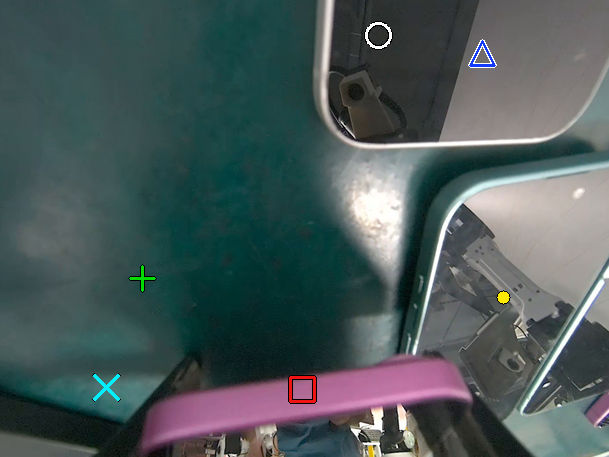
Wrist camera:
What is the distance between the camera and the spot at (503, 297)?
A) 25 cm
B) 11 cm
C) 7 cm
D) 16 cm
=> B
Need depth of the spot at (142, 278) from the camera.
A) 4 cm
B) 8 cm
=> B
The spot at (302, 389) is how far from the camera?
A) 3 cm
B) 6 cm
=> B
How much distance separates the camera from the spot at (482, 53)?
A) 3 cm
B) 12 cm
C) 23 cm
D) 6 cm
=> D
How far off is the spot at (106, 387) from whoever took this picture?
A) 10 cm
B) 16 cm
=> A
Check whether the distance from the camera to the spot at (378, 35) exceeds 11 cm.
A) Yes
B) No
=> B
